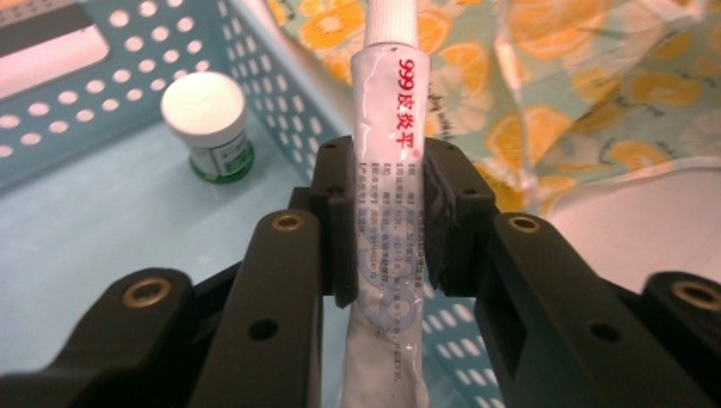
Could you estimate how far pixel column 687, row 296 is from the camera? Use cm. Around 6.2 centimeters.
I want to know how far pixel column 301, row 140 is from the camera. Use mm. 198 millimeters.
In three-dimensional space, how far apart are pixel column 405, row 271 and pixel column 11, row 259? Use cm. roughly 22.5 centimeters
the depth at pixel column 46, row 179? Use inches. 8.5 inches.
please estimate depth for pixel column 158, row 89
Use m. About 0.230 meters from the camera.
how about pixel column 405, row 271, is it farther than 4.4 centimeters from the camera Yes
